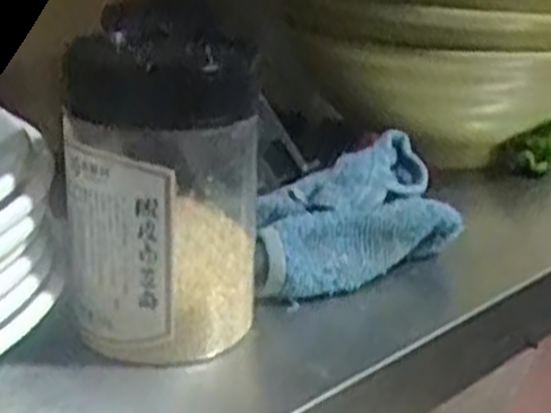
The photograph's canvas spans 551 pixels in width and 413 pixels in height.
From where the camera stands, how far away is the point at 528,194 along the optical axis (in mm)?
514

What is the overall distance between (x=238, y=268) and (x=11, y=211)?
0.081 meters

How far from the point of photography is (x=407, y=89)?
0.469 meters

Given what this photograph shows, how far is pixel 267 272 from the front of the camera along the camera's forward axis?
1.164 ft

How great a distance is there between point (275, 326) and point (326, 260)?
0.034 meters

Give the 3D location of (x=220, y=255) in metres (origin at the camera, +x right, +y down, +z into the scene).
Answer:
(-0.020, 0.018, 0.331)

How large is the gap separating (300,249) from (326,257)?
12 millimetres

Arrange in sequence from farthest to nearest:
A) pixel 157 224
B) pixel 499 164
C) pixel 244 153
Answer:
pixel 499 164 > pixel 244 153 > pixel 157 224

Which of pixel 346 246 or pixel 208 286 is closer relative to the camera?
pixel 208 286

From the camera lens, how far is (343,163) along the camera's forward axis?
41.1cm

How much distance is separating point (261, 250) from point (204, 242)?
2.9 cm

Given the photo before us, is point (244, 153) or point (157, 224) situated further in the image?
point (244, 153)

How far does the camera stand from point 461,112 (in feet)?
1.554

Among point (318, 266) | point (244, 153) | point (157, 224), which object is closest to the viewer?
point (157, 224)

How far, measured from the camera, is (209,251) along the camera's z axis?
33.2 centimetres

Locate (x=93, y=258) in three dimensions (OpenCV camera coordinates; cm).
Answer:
(-6.1, 1.7, 30.6)

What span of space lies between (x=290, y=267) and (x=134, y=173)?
0.299ft

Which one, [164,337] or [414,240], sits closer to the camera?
[164,337]

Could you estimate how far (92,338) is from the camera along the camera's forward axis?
1.047 feet

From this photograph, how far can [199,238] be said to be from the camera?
339 millimetres

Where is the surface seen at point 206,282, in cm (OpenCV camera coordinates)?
(-2.4, 2.7, 32.0)

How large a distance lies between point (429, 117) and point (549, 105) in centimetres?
7.1

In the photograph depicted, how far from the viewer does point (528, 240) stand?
531mm
